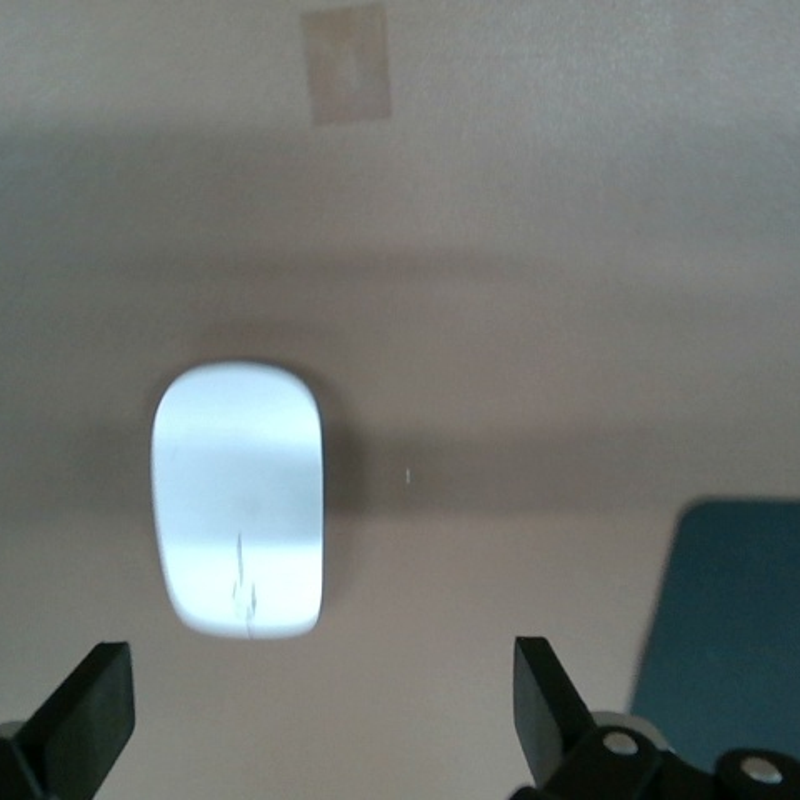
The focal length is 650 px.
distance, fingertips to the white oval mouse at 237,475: 0.078 metres
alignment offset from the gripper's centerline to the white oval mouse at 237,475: left by 0.034 metres, up by 0.033 metres
